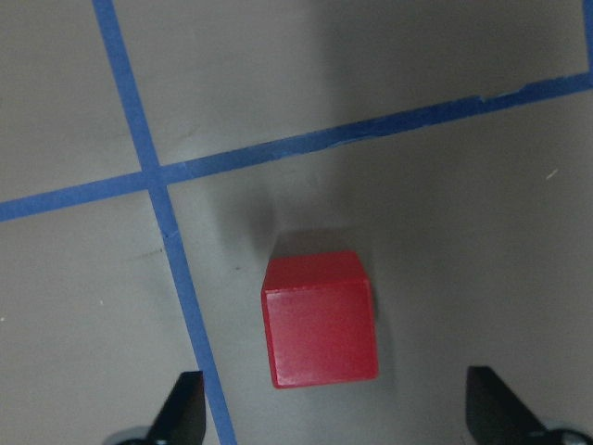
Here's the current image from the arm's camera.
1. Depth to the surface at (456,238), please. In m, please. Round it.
From the viewpoint of this photo, the surface at (456,238) is 0.23 metres away.
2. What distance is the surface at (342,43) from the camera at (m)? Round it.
From where the picture was taken, the surface at (342,43) is about 0.21 metres away.
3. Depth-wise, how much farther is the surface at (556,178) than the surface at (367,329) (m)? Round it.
The distance from the camera to the surface at (556,178) exceeds that to the surface at (367,329) by 0.04 metres.
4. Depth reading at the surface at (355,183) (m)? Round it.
The surface at (355,183) is at a depth of 0.23 metres.
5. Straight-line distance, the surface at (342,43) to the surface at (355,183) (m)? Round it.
The estimated distance from the surface at (355,183) to the surface at (342,43) is 0.07 metres.
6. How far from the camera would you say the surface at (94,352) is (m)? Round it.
The surface at (94,352) appears at a camera distance of 0.24 metres.
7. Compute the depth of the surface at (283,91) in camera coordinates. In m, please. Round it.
Along the camera's viewing axis, the surface at (283,91) is 0.22 metres out.
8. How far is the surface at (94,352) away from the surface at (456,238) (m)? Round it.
The estimated distance from the surface at (456,238) to the surface at (94,352) is 0.21 metres.
